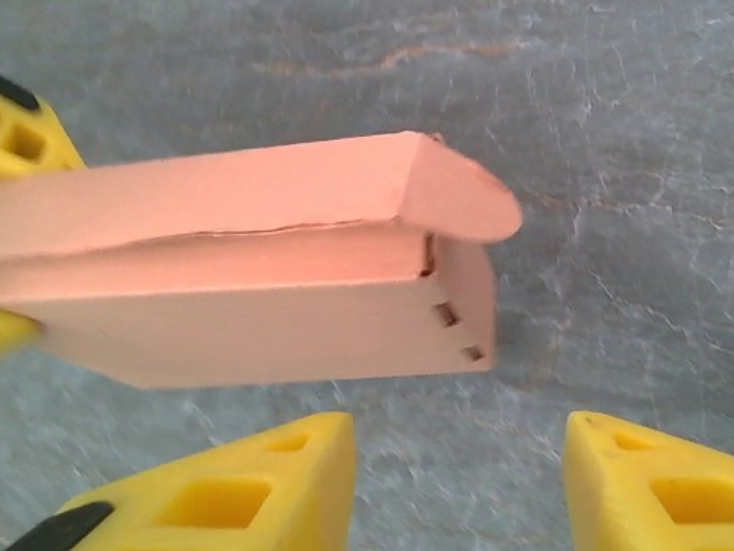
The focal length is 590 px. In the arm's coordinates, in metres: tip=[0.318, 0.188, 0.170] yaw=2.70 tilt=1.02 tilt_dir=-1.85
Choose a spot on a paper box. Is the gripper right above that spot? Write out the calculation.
Paper box: pixel (254, 267)
Going straight down, the gripper lands at: (567, 518)
Error right in the picture ≈ -0.056 m
Error up in the picture ≈ 0.046 m
Picture right, in the arm's axes = (cos(yaw), sin(yaw)) = (cos(2.70), sin(2.70)) = (-0.904, 0.427)
Picture up, in the arm's axes = (-sin(yaw), cos(yaw)) = (-0.427, -0.904)
Move = error right × picture right + error up × picture up = -0.056 × (-0.904, 0.427) + 0.046 × (-0.427, -0.904) = (0.031, -0.065) m
Goal = tip + move = (0.318, 0.188) + (0.031, -0.065) = (0.349, 0.123) m
Length of the move = √(0.031² + (-0.065)²) = 0.072 m
Lined up (within 0.02 m)? 0.072 ≥ 0.02, so no
